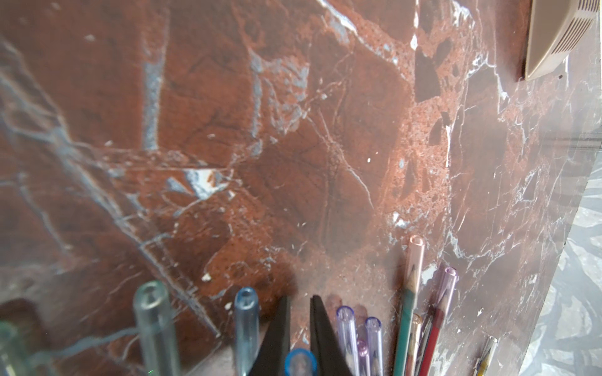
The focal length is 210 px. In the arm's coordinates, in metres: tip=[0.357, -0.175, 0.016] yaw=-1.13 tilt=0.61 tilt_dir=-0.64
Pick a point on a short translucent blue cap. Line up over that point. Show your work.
Short translucent blue cap: at (301, 362)
Going straight down, the gripper lands at: (294, 300)
Gap right in the image ≈ -0.013 m (measured parallel to the ground, though from here the point appears right of the landing spot)
Gap up in the image ≈ 0.002 m
Image right, in the arm's axes = (cos(yaw), sin(yaw)) = (cos(-1.13), sin(-1.13)) = (0.427, -0.904)
Image up, in the arm's axes = (-sin(yaw), cos(yaw)) = (0.904, 0.427)
Move = gap right · image right + gap up · image up = -0.013 · (0.427, -0.904) + 0.002 · (0.904, 0.427) = (-0.004, 0.013) m
Target = tip + move = (0.357, -0.175) + (-0.004, 0.013) = (0.353, -0.162) m
Length of the move = √((-0.004)² + 0.013²) = 0.014 m
Lined up already (within 0.02 m)? 0.014 < 0.02, so yes
